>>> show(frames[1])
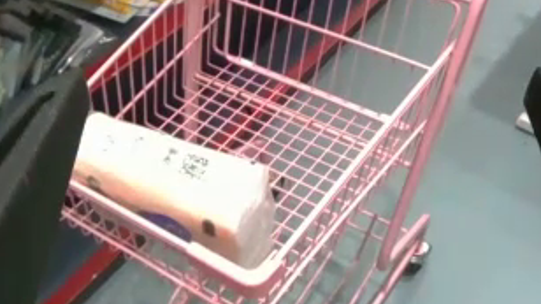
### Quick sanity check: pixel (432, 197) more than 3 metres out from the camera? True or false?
False.

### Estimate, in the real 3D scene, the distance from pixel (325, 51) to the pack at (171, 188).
1.31 metres.

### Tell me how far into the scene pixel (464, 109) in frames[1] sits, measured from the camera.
1.73 metres.

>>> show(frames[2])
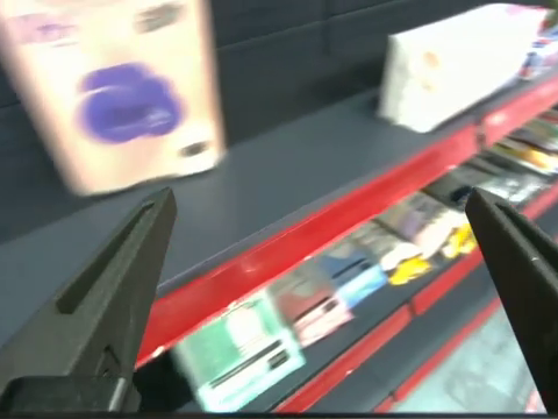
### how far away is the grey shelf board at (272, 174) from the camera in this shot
0.41 metres.

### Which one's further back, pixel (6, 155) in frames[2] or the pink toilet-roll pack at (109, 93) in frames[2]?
Pixel (6, 155) in frames[2].

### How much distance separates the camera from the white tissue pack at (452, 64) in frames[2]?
0.39 metres.

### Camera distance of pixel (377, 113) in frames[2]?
0.50 metres.

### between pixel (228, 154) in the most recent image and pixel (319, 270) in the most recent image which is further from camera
Pixel (319, 270) in the most recent image.

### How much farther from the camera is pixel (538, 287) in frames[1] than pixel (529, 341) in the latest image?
1.27 metres.

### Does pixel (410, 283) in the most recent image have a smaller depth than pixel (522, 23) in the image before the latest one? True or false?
True.

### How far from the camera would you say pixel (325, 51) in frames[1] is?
1.77 metres.

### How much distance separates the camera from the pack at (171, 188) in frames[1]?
0.53 metres.

